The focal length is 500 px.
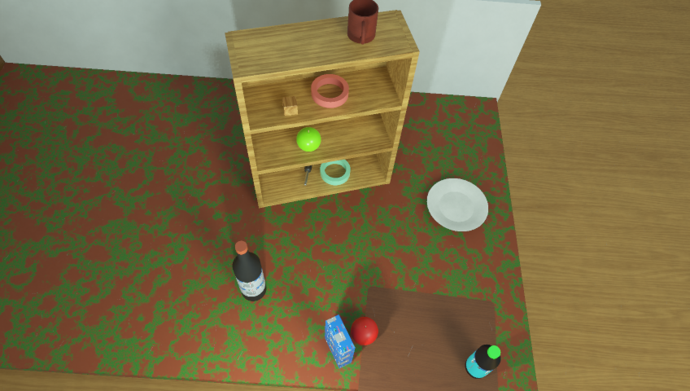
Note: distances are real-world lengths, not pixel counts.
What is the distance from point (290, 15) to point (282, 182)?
56.6cm

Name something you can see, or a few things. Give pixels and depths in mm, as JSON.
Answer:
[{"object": "box", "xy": [338, 341], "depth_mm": 1287}, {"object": "plate", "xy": [457, 204], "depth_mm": 1705}, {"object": "mug", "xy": [362, 25], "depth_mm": 1170}]

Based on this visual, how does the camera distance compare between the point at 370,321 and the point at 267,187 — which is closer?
the point at 370,321

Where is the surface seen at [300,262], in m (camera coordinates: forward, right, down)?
(1.571, -0.139, 0.211)

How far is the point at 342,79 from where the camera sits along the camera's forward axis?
1.404m

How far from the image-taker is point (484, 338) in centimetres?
147.3

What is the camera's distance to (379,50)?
1.229 metres

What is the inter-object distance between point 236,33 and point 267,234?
649 mm

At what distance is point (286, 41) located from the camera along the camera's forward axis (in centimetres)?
123.0

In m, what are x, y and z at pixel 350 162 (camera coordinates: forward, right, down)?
(1.760, 0.019, -0.116)

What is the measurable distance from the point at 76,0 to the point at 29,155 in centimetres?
55.3

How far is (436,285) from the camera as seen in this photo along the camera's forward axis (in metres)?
1.553

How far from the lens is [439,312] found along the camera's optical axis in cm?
150.8

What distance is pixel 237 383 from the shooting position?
139.0 centimetres

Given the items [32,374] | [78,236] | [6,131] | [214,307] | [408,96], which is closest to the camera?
[408,96]

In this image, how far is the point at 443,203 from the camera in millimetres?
1706

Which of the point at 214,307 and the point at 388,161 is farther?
the point at 388,161

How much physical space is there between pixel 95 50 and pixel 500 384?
180.5 centimetres
